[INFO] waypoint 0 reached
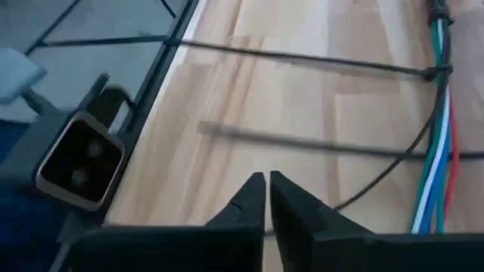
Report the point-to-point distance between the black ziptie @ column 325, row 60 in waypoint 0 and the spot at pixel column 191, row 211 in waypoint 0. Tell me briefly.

Best guess: 15.1 cm.

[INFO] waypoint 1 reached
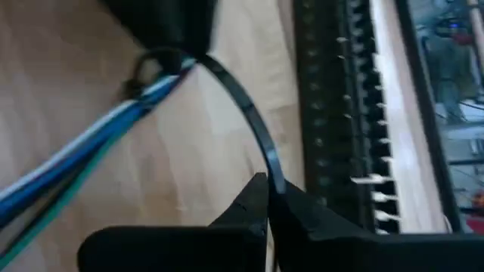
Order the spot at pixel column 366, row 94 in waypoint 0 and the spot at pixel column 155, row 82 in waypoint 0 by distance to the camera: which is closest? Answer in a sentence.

The spot at pixel column 366, row 94 in waypoint 0 is the nearer one.

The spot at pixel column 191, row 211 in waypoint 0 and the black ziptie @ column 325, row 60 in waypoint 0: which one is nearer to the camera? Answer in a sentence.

The spot at pixel column 191, row 211 in waypoint 0 is closer.

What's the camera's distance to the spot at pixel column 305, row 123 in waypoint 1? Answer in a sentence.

It's 18.9 cm away.

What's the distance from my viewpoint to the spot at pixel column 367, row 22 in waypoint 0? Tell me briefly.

Close to 21.1 cm.

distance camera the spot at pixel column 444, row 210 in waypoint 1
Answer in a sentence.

I'd say 44.1 cm.

